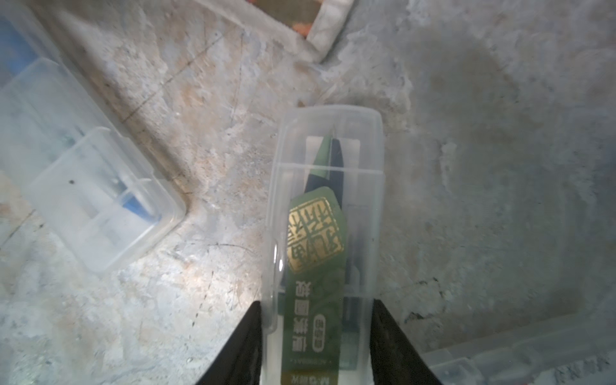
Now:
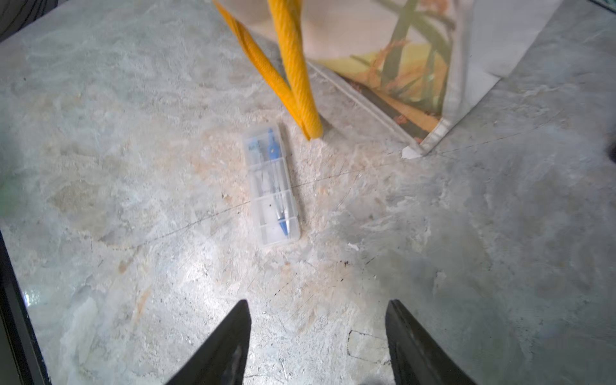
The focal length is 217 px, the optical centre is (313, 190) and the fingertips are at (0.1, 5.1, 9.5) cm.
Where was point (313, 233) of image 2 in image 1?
[210, 188]
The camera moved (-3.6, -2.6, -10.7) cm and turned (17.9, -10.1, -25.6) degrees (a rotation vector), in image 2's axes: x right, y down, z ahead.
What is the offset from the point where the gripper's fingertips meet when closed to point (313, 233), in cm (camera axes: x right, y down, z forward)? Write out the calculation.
Match in image 1: (210, 188)
Lens distortion: small
With the camera's turn undone = (210, 188) rotated by (-17.9, 10.1, 25.6) degrees = (247, 219)
Shift in x = 247 - 313 = -66 px
Pixels from centre = 247 - 313 = -66 px
Depth = (focal length * move right - pixels from centre * move ahead) / shift = (217 * (-3.6) - (-66) * (-10.7)) / (-66) = (-781.2 - 706.2) / (-66) = -1487.4 / (-66) = 22.5 cm
Right of the camera ≈ 0.1 cm
Down from the camera ≈ 4.1 cm
Offset = (right, down, depth) - fingertips = (0.1, 4.1, 22.5) - (0.1, 5.1, 9.5) = (0.0, -1.0, 13.0) cm
Would the fingertips close on that exact spot? no
